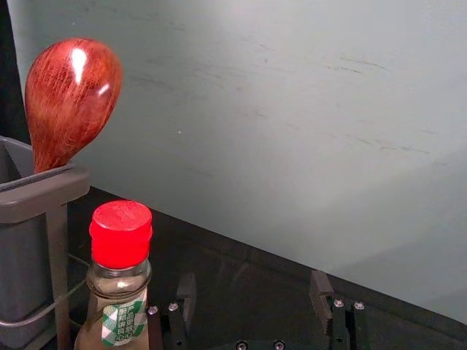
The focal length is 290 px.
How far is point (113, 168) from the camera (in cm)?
83.4
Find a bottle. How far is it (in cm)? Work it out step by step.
Position in the image: (120, 227)
Edges: (87, 274), (150, 276)
Span in pixels = √((150 - 87)² + (276 - 274)²) = 63 px
Actual span ≈ 3.2 cm
Distance from the camera = focal length · actual span / span in pixels = 290 · 3.2 / 63 = 14.7 cm
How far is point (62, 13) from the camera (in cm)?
71.9
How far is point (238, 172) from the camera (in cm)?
71.4
